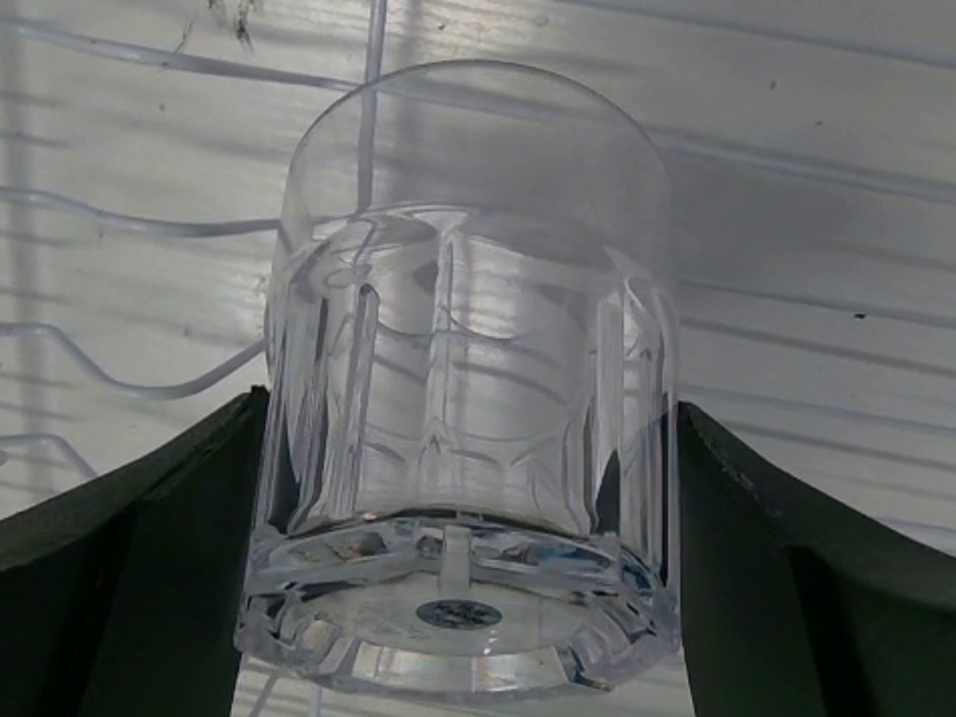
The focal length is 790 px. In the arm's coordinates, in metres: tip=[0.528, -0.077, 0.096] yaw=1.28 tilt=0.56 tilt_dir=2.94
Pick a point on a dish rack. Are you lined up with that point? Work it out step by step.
Dish rack: pixel (876, 45)
Going straight down, the gripper lands at: (473, 414)
Error right in the image ≈ 0.091 m
Error up in the image ≈ 0.068 m
Image right, in the arm's axes = (cos(yaw), sin(yaw)) = (cos(1.28), sin(1.28)) = (0.287, 0.958)
Image up, in the arm's axes = (-sin(yaw), cos(yaw)) = (-0.958, 0.287)
Move = error right × image right + error up × image up = 0.091 × (0.287, 0.958) + 0.068 × (-0.958, 0.287) = (-0.039, 0.107) m
Target = tip + move = (0.528, -0.077) + (-0.039, 0.107) = (0.489, 0.030) m
Distance to move = √((-0.039)² + 0.107²) = 0.114 m
Lined up (within 0.02 m)? 0.114 ≥ 0.02, so no
